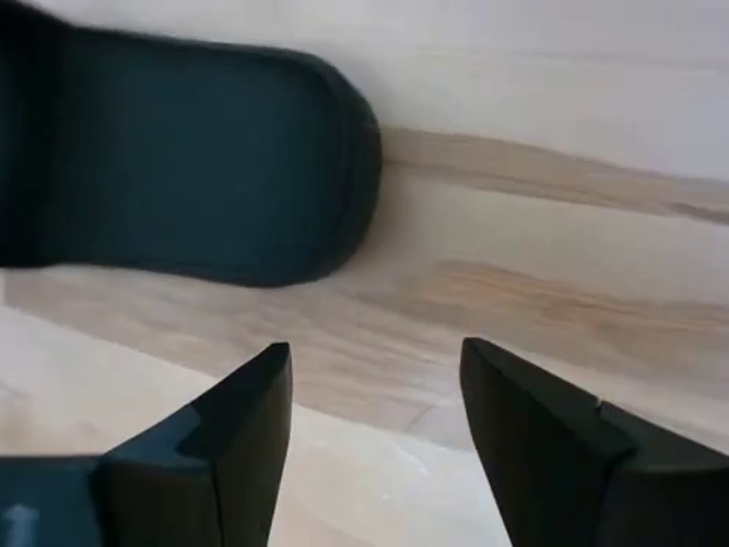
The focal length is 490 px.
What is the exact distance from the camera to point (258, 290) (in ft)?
0.658

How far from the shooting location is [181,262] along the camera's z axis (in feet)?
0.593

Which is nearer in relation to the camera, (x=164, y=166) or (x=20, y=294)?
(x=164, y=166)

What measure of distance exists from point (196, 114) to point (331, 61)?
0.055 metres

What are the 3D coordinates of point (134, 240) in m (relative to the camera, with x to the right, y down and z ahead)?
(-0.091, -0.013, 0.189)

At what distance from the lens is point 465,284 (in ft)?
0.569

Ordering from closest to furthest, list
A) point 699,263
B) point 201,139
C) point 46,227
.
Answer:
point 699,263, point 201,139, point 46,227

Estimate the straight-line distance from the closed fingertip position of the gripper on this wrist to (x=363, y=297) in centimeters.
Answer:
7.7

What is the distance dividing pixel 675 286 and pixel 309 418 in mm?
135

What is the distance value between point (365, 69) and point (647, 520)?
166 millimetres

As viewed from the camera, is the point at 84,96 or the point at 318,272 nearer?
the point at 318,272

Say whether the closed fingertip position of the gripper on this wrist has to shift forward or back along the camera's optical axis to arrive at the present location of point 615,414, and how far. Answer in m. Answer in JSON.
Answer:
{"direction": "back", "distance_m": 0.038}

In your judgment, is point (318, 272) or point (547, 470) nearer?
point (547, 470)

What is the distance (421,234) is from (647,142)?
75 millimetres

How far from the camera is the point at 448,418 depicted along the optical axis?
178 mm

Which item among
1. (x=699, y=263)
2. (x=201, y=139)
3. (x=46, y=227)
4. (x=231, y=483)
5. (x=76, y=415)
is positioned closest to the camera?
(x=231, y=483)

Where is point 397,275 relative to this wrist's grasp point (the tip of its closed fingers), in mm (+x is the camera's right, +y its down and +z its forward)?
(8, -19, 72)

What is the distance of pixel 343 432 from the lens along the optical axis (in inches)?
7.51

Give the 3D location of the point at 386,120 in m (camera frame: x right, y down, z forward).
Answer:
(0.008, -0.055, 0.180)

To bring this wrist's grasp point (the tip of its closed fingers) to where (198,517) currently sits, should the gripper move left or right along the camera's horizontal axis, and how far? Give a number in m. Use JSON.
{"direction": "left", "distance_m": 0.022}

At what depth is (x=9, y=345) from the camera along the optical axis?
252 mm

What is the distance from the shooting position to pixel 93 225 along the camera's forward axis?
0.197m

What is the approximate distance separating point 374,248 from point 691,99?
0.108 metres

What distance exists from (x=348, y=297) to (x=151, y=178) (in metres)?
0.088

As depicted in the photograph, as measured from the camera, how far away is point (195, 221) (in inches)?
6.97

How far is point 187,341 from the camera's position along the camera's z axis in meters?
0.213

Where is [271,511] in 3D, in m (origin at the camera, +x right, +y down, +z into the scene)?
(-0.017, 0.043, 0.087)
